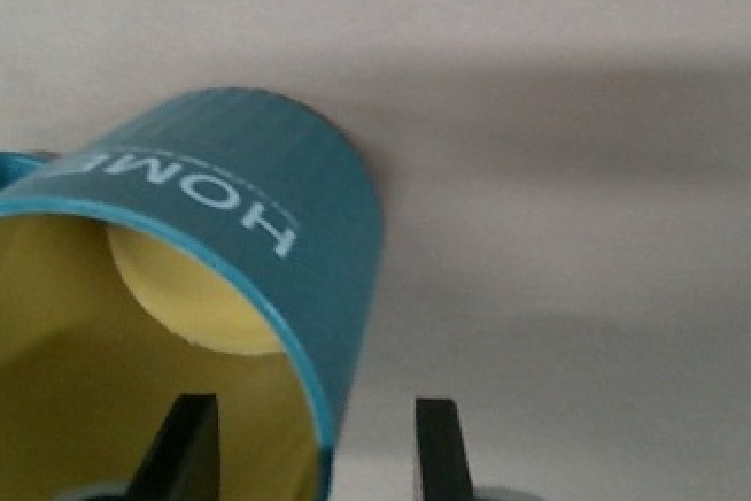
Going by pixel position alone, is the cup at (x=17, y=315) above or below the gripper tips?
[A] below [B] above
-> [B]
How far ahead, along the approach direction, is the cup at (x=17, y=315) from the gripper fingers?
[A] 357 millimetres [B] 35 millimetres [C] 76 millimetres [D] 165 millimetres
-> [B]
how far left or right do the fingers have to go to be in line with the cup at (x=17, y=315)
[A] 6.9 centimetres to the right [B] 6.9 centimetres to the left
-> [B]
